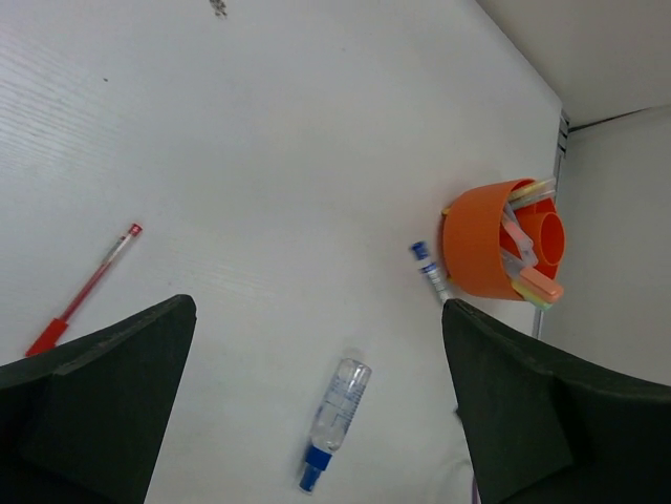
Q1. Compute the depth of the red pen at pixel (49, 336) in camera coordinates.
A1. 0.272 meters

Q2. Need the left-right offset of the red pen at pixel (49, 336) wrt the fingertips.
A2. 0.184 meters to the left

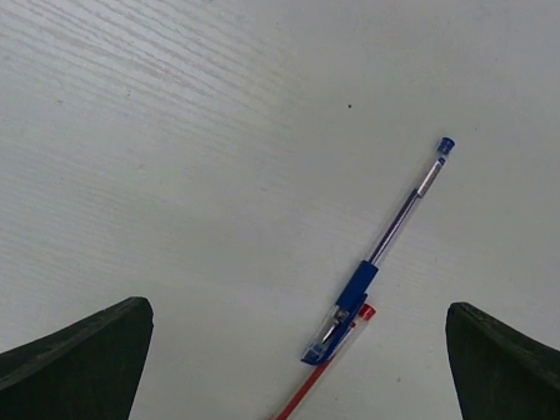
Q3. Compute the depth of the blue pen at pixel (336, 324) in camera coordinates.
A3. 0.268 meters

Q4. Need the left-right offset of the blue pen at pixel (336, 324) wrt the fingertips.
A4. 0.018 meters to the right

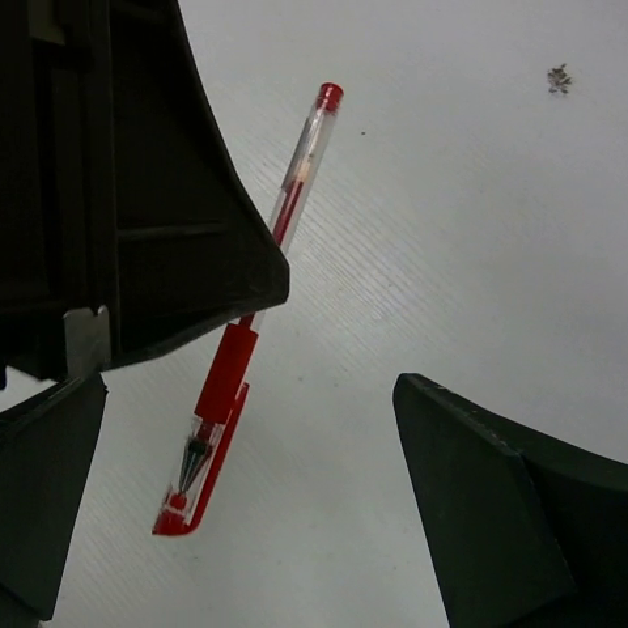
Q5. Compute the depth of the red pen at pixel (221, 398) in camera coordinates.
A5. 0.151 meters

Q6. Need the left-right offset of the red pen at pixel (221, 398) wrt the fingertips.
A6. 0.007 meters to the left

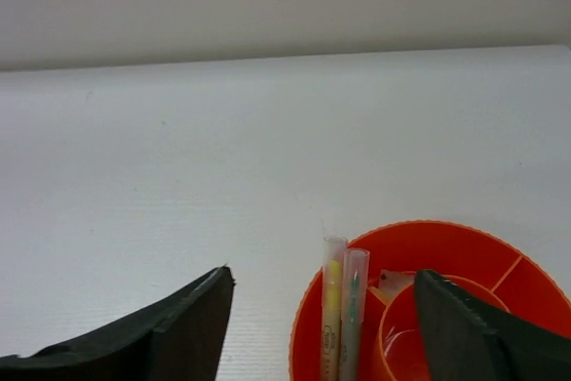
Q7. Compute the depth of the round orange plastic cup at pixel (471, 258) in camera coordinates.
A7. 0.240 meters

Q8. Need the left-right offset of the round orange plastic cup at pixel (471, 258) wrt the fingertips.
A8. 0.089 meters to the right

